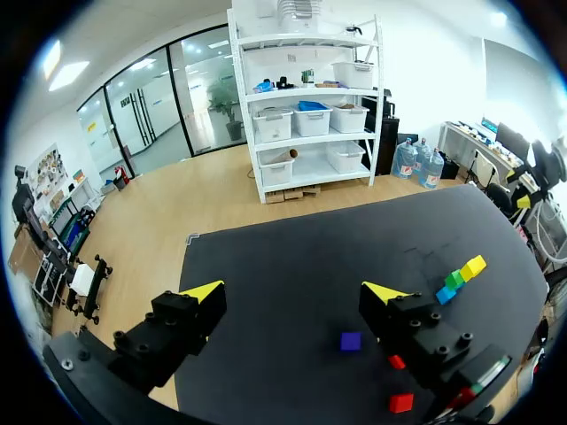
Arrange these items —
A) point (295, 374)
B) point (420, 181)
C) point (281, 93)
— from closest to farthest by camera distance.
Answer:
point (295, 374) < point (281, 93) < point (420, 181)

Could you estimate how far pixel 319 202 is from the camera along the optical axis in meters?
1.673

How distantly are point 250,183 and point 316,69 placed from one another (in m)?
1.411

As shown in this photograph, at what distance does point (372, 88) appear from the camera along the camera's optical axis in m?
1.148

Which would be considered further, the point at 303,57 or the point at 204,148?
the point at 204,148

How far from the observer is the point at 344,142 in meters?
1.749

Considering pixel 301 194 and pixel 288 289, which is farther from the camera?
pixel 301 194

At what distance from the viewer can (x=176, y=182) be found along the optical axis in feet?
7.256

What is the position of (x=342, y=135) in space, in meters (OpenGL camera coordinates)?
(0.418, 0.675, -1.405)

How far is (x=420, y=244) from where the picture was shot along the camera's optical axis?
0.382 m

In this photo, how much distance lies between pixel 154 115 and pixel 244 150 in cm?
180.0

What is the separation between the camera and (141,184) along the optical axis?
236.3 cm

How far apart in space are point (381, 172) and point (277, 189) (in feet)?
3.926

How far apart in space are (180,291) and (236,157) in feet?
8.287

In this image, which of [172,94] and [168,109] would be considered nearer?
[172,94]

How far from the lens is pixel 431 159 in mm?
1577

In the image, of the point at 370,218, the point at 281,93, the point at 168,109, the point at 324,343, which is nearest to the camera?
the point at 324,343

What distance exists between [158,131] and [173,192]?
143.6 centimetres

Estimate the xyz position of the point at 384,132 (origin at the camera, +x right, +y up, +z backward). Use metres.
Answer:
(0.934, 0.845, -1.572)

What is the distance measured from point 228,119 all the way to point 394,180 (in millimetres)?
2572

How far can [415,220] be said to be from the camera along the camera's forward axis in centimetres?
44.2

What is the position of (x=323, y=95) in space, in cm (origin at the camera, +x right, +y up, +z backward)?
(31.2, 119.1, -153.6)

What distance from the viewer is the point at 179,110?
221.8 cm
